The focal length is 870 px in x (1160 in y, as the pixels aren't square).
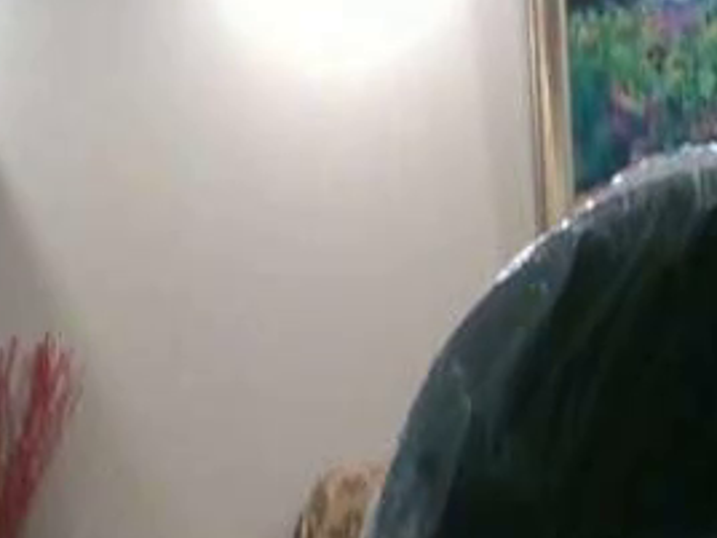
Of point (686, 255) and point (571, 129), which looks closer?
point (686, 255)

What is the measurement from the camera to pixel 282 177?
8.020ft

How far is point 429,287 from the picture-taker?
7.837 feet

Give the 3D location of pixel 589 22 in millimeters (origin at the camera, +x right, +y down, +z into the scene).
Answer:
(623, -494, 2453)

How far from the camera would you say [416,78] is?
2474 millimetres

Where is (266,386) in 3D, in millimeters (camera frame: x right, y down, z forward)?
(-255, 243, 2359)

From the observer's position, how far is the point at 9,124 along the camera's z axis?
8.183ft

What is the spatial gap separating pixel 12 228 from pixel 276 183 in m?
0.765

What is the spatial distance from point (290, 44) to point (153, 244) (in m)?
0.572

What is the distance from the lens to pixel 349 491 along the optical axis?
6.605 ft

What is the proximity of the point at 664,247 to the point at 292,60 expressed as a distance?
2271 millimetres

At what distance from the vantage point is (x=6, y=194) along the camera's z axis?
246.4 cm

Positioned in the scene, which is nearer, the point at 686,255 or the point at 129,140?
the point at 686,255

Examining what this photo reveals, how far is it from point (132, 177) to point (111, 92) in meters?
0.201

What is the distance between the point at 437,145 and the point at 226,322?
68.6 cm

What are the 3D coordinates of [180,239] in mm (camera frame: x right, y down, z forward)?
(-501, -59, 2428)

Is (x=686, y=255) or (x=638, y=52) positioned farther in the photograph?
(x=638, y=52)

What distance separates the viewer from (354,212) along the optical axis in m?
2.425

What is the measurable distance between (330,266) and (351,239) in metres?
0.081

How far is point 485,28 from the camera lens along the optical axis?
248.8 cm

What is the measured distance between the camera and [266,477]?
2.322 meters
